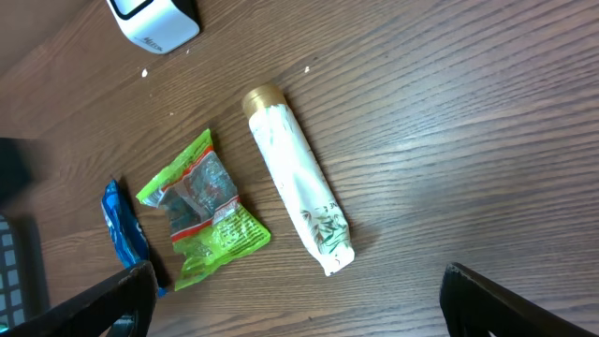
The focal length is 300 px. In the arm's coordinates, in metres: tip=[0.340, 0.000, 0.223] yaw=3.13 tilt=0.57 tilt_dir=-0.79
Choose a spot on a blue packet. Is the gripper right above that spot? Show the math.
Blue packet: pixel (129, 241)
Spot straight below the gripper: (393, 194)
Offset right in the picture ≈ -0.366 m
Offset up in the picture ≈ -0.090 m
Picture right, in the arm's axes = (cos(yaw), sin(yaw)) = (cos(3.13), sin(3.13)) = (-1.000, 0.012)
Picture up, in the arm's axes = (-sin(yaw), cos(yaw)) = (-0.012, -1.000)
Move = offset right × picture right + offset up × picture up = -0.366 × (-1.000, 0.012) + (-0.090) × (-0.012, -1.000) = (0.367, 0.086) m
Goal = tip + move = (0.340, 0.000) + (0.367, 0.086) = (0.707, 0.086) m
Length of the move = √(0.367² + 0.086²) = 0.377 m
Lined up (within 0.02 m)? 0.377 ≥ 0.02, so no
